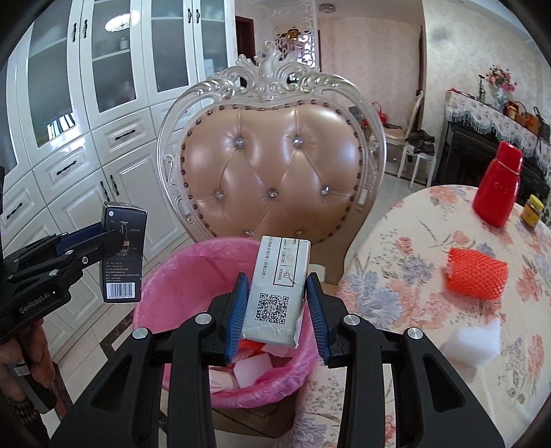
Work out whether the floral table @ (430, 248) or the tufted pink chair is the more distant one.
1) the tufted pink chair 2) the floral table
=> 1)
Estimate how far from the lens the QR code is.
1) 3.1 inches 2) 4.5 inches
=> 2)
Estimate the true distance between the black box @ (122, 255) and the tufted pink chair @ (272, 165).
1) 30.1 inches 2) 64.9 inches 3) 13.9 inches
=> 3)
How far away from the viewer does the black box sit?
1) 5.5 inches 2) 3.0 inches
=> 1)
